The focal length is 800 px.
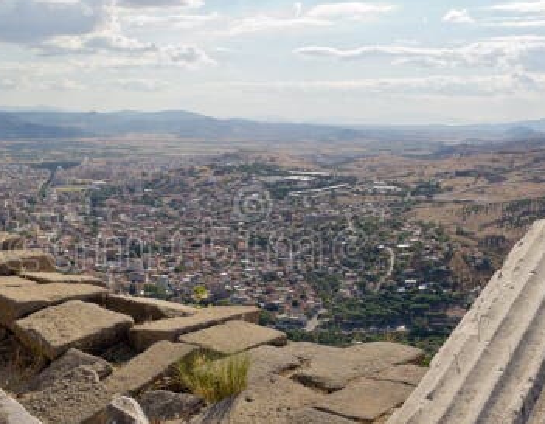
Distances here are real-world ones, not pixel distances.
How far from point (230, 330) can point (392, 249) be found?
18.0m

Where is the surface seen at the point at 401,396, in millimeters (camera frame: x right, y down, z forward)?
(838, 1230, 5506)

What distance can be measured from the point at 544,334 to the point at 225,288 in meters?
11.5

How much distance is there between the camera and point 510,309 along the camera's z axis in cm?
405

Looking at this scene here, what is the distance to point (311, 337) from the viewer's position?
38.4 ft

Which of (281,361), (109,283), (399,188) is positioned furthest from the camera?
(399,188)

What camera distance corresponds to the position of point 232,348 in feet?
20.0

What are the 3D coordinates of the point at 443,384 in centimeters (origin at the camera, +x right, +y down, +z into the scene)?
(69, 71, 344)

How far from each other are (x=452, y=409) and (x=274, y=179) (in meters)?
41.5

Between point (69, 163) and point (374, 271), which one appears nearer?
point (374, 271)

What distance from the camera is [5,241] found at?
9540 millimetres

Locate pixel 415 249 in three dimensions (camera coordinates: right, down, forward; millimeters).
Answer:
(4033, 1087, 24066)

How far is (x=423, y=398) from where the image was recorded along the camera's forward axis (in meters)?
3.39

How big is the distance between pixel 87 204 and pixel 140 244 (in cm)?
1230

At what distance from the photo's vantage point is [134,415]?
15.7 feet

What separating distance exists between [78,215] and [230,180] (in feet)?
67.9

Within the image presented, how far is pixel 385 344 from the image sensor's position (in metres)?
6.70

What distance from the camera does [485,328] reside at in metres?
3.90

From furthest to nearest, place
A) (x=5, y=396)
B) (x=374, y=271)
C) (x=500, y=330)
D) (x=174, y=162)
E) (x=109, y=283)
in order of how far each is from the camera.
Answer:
(x=174, y=162) → (x=374, y=271) → (x=109, y=283) → (x=5, y=396) → (x=500, y=330)

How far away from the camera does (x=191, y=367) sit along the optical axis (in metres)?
5.82

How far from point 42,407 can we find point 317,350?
2.25 metres

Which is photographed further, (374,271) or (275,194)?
(275,194)
